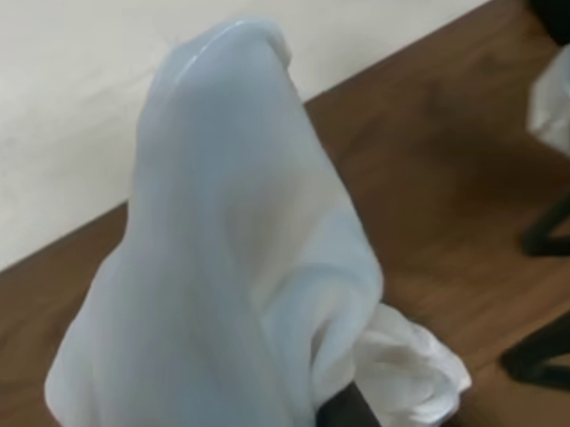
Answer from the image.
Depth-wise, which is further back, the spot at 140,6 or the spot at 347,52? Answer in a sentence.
Of the spot at 140,6 and the spot at 347,52, the one with the larger depth is the spot at 347,52.
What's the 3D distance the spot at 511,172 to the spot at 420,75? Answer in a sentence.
The distance of the spot at 511,172 from the spot at 420,75 is about 0.159 meters.
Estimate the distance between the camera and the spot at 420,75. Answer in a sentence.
Relative to the camera, the spot at 420,75 sits at a depth of 0.652 meters.
